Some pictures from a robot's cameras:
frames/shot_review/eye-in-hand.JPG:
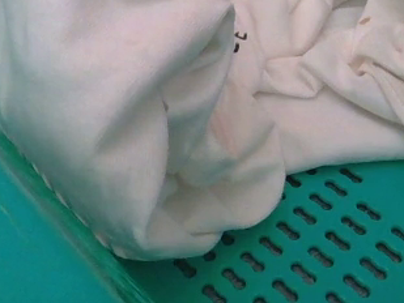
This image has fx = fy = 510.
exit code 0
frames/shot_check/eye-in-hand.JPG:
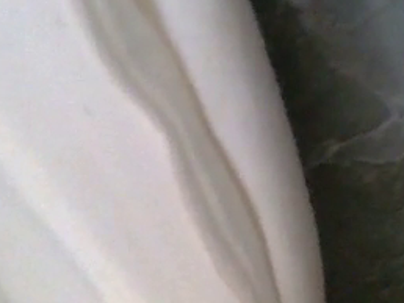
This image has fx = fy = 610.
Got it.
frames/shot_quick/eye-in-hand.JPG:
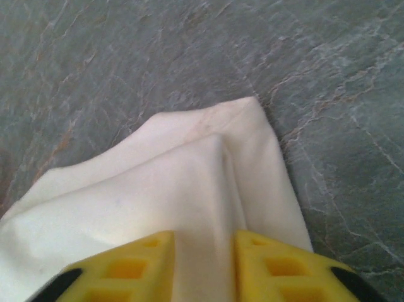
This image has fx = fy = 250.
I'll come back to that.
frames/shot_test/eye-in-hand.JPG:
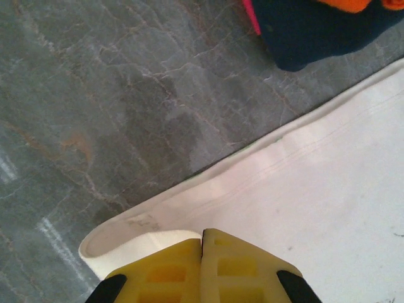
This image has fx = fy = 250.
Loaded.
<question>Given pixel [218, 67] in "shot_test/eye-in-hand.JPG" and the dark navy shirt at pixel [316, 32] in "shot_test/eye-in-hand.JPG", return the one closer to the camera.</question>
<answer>The dark navy shirt at pixel [316, 32] in "shot_test/eye-in-hand.JPG"</answer>
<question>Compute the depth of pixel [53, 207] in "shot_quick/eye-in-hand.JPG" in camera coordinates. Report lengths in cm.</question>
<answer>13.2 centimeters</answer>
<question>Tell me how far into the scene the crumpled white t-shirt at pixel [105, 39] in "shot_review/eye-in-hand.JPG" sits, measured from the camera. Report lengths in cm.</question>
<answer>12.2 centimeters</answer>
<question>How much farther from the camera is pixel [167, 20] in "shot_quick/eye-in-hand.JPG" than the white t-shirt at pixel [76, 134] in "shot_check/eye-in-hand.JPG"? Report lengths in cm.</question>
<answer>2.8 centimeters</answer>
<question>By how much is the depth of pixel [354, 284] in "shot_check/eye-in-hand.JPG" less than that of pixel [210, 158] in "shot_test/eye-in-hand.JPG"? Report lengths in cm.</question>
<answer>6.5 centimeters</answer>
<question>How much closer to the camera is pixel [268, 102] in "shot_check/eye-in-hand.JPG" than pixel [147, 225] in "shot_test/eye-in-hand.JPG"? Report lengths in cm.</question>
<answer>7.6 centimeters</answer>
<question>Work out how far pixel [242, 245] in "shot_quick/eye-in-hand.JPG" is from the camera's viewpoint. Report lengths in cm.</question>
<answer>7.9 centimeters</answer>
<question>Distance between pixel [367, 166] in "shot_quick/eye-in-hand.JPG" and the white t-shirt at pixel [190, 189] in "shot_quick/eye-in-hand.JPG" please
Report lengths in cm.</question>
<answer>6.6 centimeters</answer>
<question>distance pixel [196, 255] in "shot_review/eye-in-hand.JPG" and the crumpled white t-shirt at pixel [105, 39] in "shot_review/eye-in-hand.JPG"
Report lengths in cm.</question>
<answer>7.6 centimeters</answer>
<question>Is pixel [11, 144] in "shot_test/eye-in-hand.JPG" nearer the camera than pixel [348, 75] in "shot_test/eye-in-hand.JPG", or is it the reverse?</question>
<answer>Pixel [11, 144] in "shot_test/eye-in-hand.JPG"</answer>
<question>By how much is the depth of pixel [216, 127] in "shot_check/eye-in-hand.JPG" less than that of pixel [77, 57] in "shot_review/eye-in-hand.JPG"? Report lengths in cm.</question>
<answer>3.8 centimeters</answer>
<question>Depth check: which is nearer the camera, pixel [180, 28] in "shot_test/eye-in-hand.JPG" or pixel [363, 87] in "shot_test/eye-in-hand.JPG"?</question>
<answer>Pixel [180, 28] in "shot_test/eye-in-hand.JPG"</answer>
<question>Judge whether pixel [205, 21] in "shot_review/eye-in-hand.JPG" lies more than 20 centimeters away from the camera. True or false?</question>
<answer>False</answer>
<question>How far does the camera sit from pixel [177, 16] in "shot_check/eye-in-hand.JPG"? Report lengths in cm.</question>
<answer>8.0 centimeters</answer>
